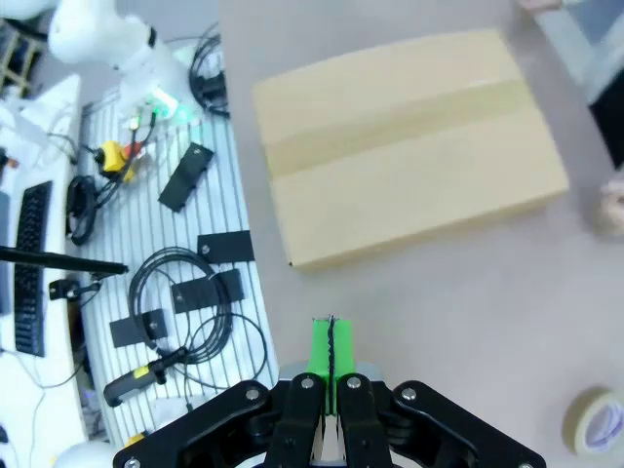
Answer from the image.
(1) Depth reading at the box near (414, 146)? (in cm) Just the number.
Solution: 38.4
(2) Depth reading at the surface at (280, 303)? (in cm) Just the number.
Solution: 49.0
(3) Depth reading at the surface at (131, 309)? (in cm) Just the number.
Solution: 66.9
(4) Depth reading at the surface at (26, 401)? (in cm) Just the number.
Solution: 64.0
